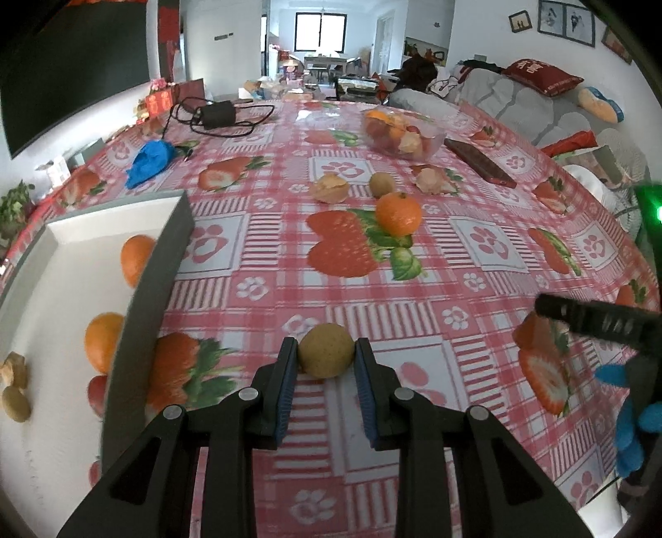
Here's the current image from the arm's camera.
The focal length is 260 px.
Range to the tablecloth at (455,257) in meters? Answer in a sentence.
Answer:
From where the picture was taken, the tablecloth at (455,257) is about 0.182 meters away.
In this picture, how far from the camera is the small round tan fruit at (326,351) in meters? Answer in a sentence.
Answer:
The camera sees the small round tan fruit at (326,351) at a depth of 0.106 meters.
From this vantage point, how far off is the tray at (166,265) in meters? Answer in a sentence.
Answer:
From the viewpoint of this photo, the tray at (166,265) is 0.138 meters away.
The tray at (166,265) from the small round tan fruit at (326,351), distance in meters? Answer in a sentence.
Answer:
The direct distance between the tray at (166,265) and the small round tan fruit at (326,351) works out to 0.113 meters.
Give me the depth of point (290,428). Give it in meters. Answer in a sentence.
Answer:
The photo places point (290,428) at a depth of 0.102 meters.
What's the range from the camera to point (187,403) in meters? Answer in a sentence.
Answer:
The distance between the camera and point (187,403) comes out to 0.104 meters.
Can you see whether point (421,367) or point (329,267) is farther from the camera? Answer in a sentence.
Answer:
Between point (421,367) and point (329,267), the greater distance from the camera belongs to point (329,267).
